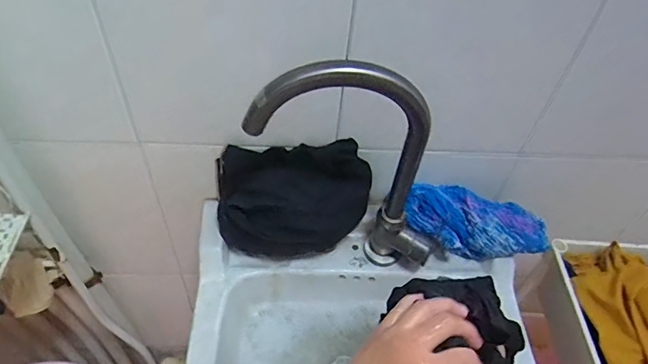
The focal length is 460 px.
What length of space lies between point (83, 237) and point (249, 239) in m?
0.34

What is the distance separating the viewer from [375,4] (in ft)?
2.07

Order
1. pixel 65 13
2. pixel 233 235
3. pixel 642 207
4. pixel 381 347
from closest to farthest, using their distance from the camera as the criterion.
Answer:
pixel 381 347 → pixel 65 13 → pixel 233 235 → pixel 642 207

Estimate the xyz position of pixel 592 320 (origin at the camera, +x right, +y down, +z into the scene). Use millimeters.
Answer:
(343, 177, 590)

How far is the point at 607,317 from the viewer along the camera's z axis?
0.58 meters

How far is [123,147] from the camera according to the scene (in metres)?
0.62

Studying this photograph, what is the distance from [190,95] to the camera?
1.828 ft

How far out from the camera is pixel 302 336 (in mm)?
670

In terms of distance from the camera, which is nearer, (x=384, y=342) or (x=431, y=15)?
(x=384, y=342)

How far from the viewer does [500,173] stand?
69.9 cm

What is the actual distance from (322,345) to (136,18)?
485mm

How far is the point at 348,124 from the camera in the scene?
60.6 centimetres

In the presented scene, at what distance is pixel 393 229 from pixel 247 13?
32.6 cm

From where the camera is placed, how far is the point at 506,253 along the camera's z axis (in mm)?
649

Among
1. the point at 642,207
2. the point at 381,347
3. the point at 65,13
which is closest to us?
the point at 381,347

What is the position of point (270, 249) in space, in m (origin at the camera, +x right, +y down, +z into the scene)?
(-0.075, 0.094, 0.649)

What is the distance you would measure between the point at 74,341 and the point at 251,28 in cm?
85.9

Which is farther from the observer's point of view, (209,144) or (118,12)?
(209,144)

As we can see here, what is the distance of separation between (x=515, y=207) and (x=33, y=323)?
931 mm

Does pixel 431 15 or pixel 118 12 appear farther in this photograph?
pixel 431 15

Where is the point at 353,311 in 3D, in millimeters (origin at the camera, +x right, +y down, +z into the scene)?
(44, 194, 691)

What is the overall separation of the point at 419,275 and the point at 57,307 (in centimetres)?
66.1

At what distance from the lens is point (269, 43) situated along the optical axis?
51.0cm
